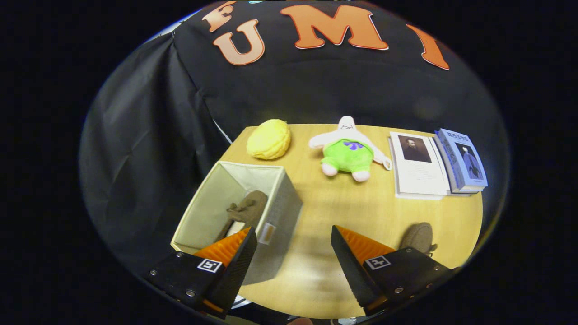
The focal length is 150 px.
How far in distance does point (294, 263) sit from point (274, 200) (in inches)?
7.98

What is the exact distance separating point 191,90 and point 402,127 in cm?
116.7

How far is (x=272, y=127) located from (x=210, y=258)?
466mm

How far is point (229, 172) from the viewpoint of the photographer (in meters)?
0.351

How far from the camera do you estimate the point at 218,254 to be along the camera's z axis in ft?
0.272

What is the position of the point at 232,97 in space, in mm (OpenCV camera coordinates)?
(-334, -450, 685)

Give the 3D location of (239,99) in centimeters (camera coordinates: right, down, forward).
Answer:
(-29.0, -43.2, 68.5)

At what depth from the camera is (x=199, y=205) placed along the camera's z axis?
275mm

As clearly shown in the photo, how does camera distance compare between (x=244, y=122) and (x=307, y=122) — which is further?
(x=244, y=122)

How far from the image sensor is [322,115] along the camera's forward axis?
0.632m

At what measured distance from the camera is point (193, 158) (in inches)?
30.92

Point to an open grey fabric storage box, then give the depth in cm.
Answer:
(282, 211), 26.3 cm

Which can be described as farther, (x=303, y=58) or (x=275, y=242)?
(x=303, y=58)

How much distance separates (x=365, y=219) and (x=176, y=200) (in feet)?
3.145

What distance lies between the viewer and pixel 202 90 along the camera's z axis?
25.92 inches

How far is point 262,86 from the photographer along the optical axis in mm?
593

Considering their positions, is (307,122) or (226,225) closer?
(226,225)

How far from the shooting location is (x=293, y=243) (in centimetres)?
31.6

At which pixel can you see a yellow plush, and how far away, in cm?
(269, 139), 45.6 cm
